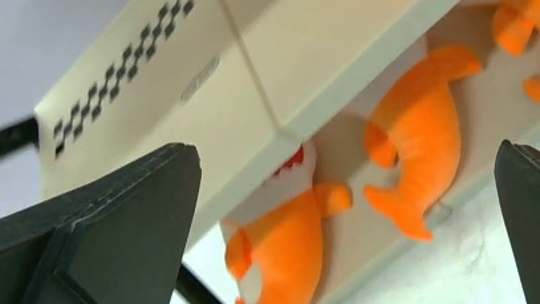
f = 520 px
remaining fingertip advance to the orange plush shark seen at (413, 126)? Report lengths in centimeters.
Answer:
16.5 centimeters forward.
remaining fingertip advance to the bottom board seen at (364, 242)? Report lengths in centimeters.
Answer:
11.1 centimeters forward.
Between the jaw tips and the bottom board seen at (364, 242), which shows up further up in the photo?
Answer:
In the photo, the jaw tips appear further up.
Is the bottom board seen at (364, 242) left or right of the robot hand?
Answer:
I'm going with right.
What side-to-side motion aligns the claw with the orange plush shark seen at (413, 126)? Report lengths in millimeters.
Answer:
56 millimeters right, more or less.
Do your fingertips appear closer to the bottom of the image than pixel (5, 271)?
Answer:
No.
